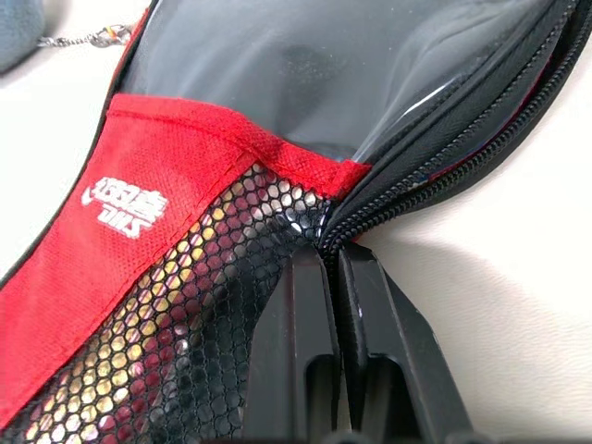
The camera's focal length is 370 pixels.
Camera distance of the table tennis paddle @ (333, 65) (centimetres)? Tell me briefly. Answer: That's 11.1 cm.
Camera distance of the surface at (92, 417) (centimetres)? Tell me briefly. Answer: That's 8.7 cm.
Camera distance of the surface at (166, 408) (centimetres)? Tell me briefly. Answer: That's 8.6 cm.
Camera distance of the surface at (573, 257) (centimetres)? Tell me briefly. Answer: That's 8.5 cm.
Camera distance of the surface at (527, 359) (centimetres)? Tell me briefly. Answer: That's 8.0 cm.
